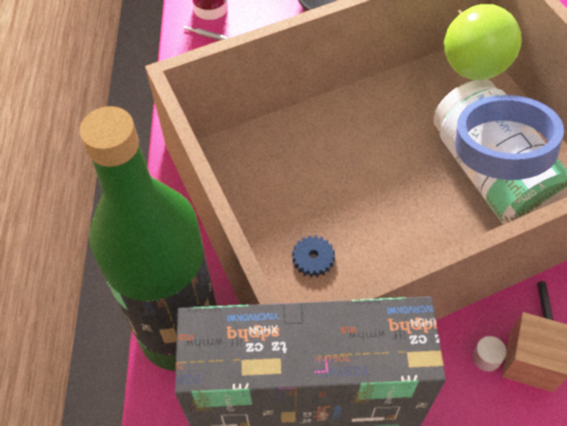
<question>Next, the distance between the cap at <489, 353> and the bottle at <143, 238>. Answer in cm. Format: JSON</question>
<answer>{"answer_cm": 33.2}</answer>
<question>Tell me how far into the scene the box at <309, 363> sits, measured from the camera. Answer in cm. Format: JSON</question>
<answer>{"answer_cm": 43.9}</answer>
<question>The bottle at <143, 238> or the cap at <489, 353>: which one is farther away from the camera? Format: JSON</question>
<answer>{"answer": "cap"}</answer>
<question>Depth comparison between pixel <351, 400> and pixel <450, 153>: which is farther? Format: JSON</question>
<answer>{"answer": "pixel <450, 153>"}</answer>
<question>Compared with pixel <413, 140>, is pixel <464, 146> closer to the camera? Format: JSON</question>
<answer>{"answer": true}</answer>
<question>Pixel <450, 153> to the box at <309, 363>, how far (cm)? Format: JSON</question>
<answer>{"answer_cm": 38.8}</answer>
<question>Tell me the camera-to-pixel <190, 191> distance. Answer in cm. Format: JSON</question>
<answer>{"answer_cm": 70.5}</answer>
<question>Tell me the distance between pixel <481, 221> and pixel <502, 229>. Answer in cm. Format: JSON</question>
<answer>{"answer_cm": 14.2}</answer>
